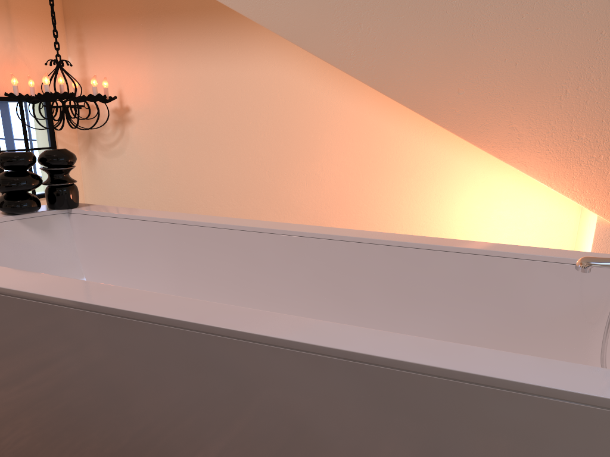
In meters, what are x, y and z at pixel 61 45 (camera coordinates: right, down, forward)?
(-1.62, -1.36, 3.51)

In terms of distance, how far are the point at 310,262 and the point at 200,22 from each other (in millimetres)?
2223

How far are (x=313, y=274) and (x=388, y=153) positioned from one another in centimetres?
155

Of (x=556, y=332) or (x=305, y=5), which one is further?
(x=305, y=5)

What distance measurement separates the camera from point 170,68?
330 centimetres

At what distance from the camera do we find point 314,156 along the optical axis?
10.1 ft

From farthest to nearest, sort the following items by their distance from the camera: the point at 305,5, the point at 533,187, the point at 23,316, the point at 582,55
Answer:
the point at 533,187 > the point at 305,5 > the point at 582,55 > the point at 23,316

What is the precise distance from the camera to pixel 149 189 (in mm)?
3595

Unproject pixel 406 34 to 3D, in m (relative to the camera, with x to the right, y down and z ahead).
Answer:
(0.33, -0.70, 1.72)

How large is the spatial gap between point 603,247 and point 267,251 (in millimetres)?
1439

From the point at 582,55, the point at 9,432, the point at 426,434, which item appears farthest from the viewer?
the point at 582,55

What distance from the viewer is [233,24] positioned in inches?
121

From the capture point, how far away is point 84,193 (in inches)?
150

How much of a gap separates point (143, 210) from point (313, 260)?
67 centimetres

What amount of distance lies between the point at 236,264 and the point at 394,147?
1559mm

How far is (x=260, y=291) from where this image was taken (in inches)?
64.6

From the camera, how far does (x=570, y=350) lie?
53.1 inches

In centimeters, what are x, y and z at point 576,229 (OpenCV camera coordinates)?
(137, -10, 267)

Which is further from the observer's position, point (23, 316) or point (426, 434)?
point (23, 316)

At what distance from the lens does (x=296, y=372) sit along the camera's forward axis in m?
0.84

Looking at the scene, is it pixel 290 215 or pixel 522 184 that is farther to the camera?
pixel 290 215

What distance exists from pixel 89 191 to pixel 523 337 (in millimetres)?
3286

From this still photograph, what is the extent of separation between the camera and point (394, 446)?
2.68 ft
